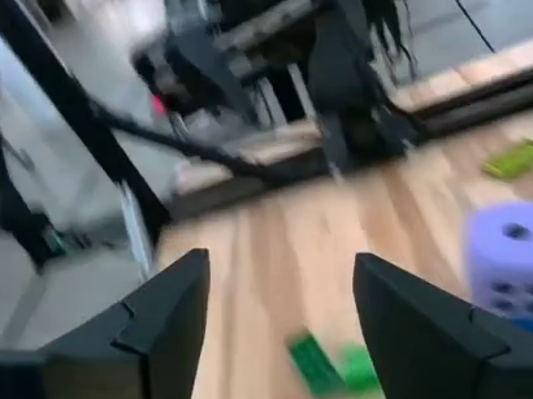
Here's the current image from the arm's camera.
- Would the gripper have to move left or right to meet the purple die at (519, 265)?
= right
- What forward distance along the approach axis separates the fingertips from the purple die at (519, 265)? (Unit: centimetres) Digits only.
= 20.3
